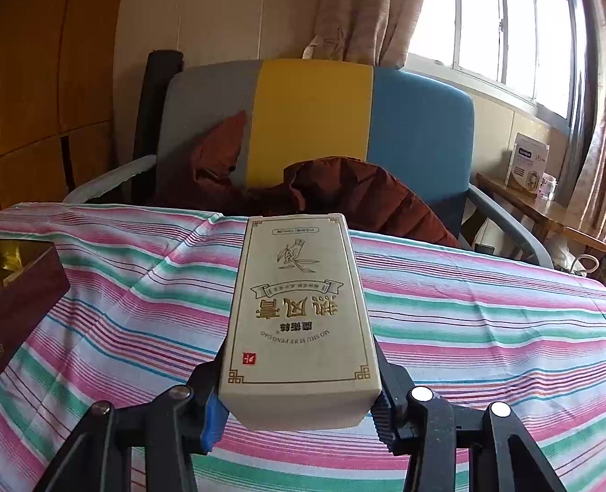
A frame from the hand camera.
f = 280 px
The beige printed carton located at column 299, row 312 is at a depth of 10 cm.
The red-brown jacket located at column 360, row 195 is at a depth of 52 cm.
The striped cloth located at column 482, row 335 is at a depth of 22 cm.
